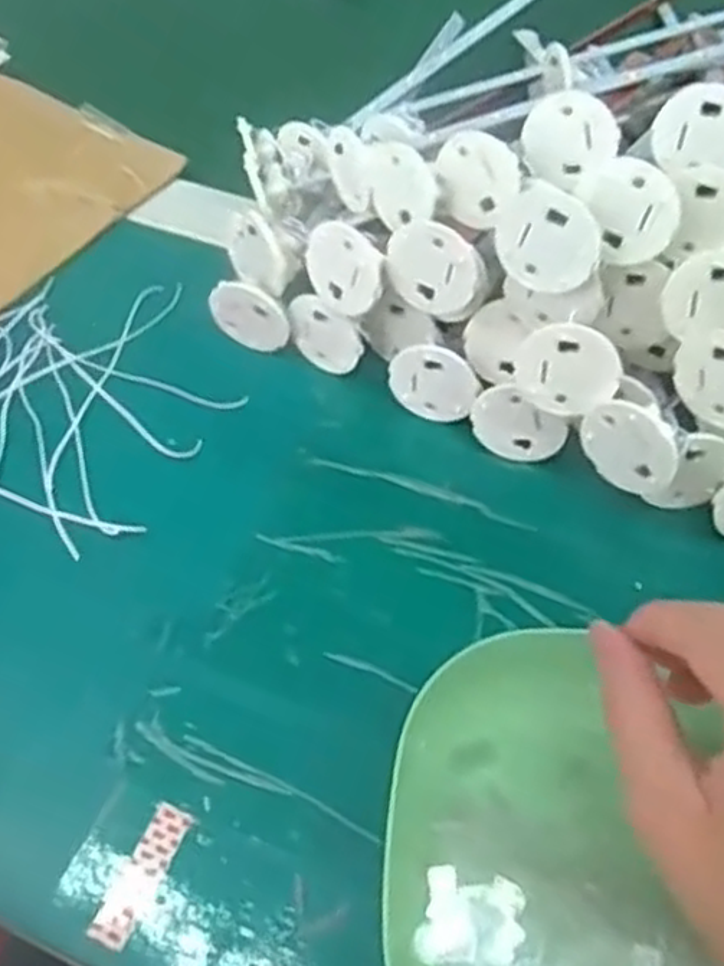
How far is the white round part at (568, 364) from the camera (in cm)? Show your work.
Opposite edges: (513, 369), (623, 369)
True span ≈ 4.1 cm
Span in pixels = 623 - 513 = 110 px
Focal length ≈ 940 px
Distance = focal length · true span / span in pixels = 940 · 4.1 / 110 = 35.0 cm
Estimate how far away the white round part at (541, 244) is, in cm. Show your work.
Opposite edges: (545, 181), (545, 293)
True span ≈ 4.1 cm
Span in pixels = 293 - 181 = 112 px
Distance = focal length · true span / span in pixels = 940 · 4.1 / 112 = 34.4 cm
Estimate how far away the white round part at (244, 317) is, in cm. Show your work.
Opposite edges: (210, 292), (288, 341)
True span ≈ 4.1 cm
Span in pixels = √((288 - 210)² + (341 - 292)²) = 92 px
Distance = focal length · true span / span in pixels = 940 · 4.1 / 92 = 41.9 cm
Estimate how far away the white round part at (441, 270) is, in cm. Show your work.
Opposite edges: (385, 269), (486, 269)
True span ≈ 4.0 cm
Span in pixels = 486 - 385 = 101 px
Distance = focal length · true span / span in pixels = 940 · 4.0 / 101 = 37.2 cm
